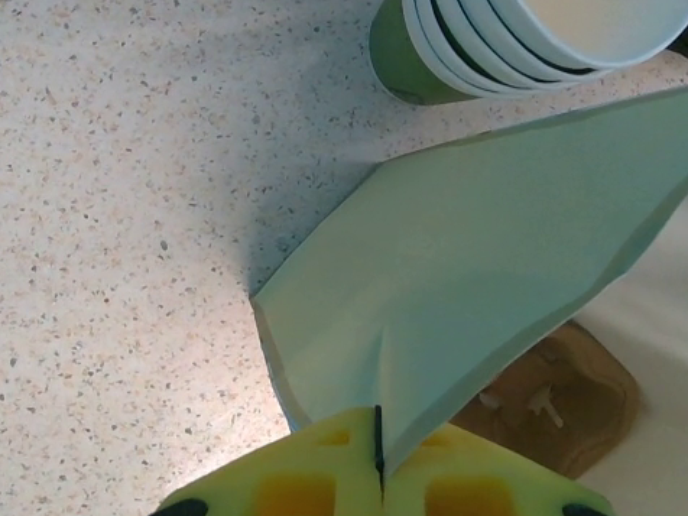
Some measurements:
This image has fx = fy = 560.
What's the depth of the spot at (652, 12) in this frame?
The distance from the camera to the spot at (652, 12) is 6.9 inches.

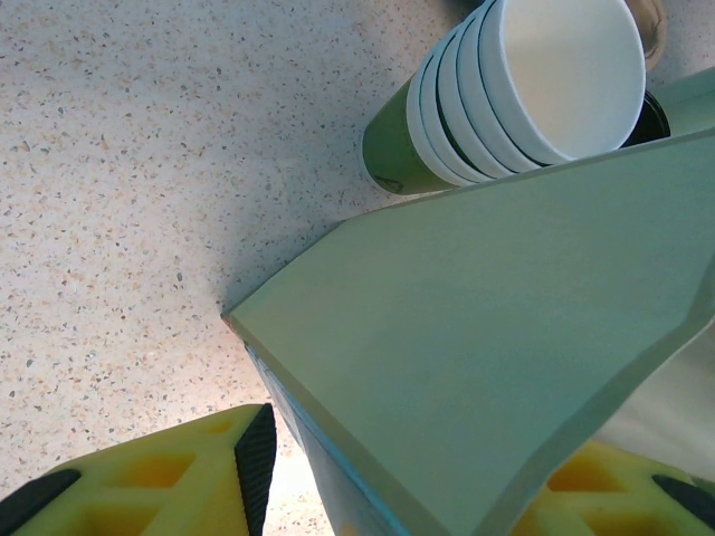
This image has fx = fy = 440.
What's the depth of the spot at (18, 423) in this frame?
The distance from the camera to the spot at (18, 423) is 9.7 inches.

